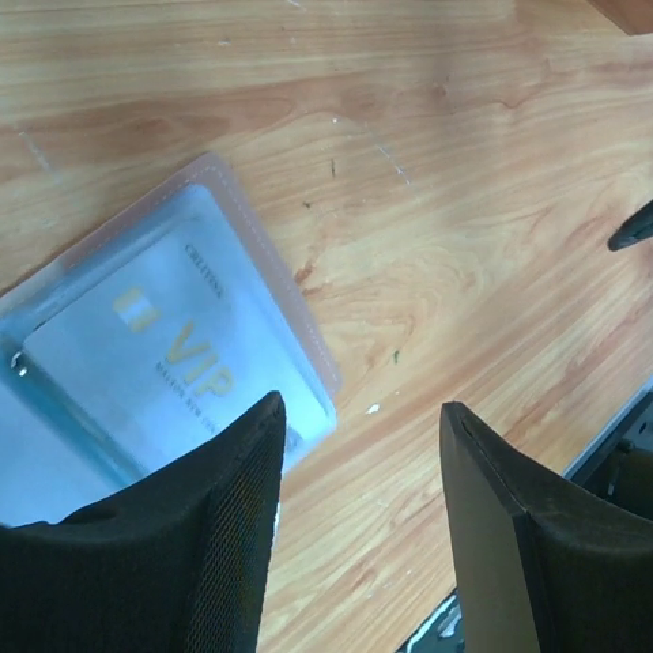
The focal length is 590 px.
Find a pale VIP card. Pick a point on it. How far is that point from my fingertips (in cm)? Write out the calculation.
Where the fingertips would meet: pixel (364, 406), depth ≈ 14.9 cm
Pale VIP card: pixel (166, 350), depth ≈ 16.6 cm
Forward = object depth - fingertip depth = 16.6 - 14.9 = 1.7 cm
Right of the fingertips ≈ -5.6 cm
Down from the fingertips ≈ -1.4 cm
Straight-line distance = sqrt(forward^2 + right^2 + down^2) = sqrt(1.7^2 + (-5.6)^2 + (-1.4)^2) = 6.0 cm
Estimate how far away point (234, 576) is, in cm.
8.8
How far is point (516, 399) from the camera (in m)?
0.35
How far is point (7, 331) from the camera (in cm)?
14.2
